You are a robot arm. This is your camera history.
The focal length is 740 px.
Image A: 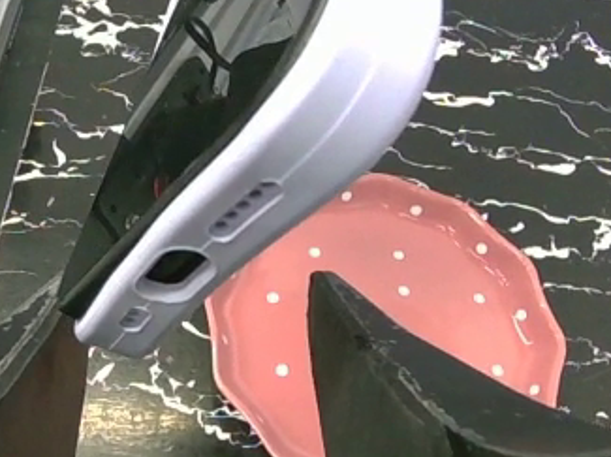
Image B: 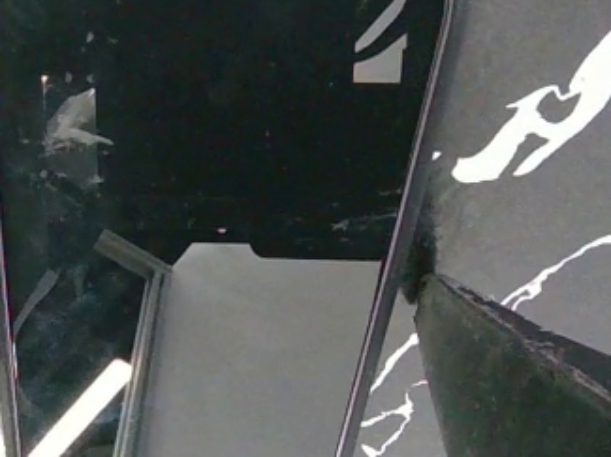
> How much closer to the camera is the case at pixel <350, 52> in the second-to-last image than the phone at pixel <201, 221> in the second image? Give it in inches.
2.7 inches
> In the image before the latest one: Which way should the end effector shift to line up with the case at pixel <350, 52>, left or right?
right
